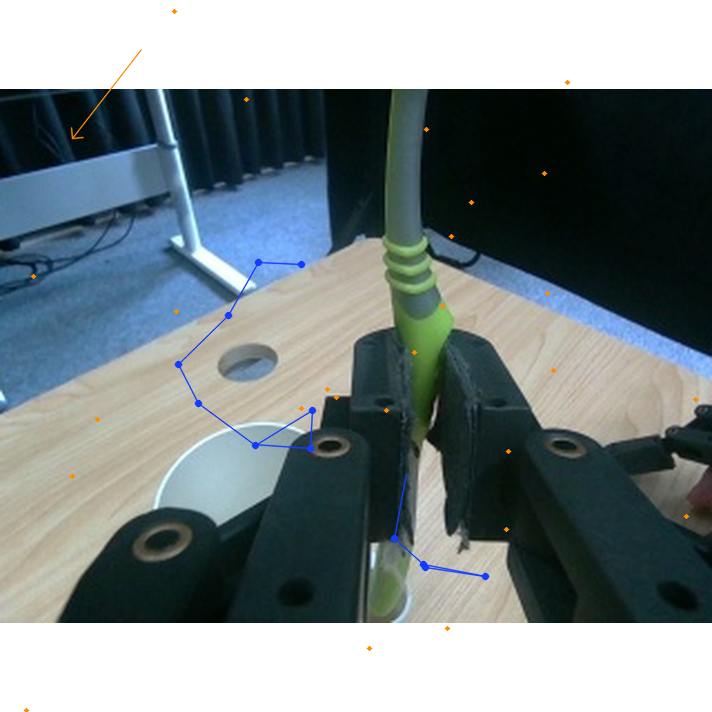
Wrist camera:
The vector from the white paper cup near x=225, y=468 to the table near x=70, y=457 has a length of 17.0 centimeters.
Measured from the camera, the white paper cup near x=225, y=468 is 23.1 centimeters away.
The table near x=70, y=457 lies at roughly 33.4 centimeters from the camera.
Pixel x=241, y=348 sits 42.3 centimeters from the camera.
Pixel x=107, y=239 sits 178.4 centimeters from the camera.
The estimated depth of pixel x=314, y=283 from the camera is 49.9 centimeters.
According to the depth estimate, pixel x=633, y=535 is 5.5 centimeters from the camera.
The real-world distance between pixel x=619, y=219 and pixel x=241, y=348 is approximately 90.8 centimeters.
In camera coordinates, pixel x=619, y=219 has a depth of 98.8 centimeters.
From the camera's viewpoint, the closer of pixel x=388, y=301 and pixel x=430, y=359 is pixel x=430, y=359.
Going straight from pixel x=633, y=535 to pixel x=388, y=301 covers 42.7 centimeters.
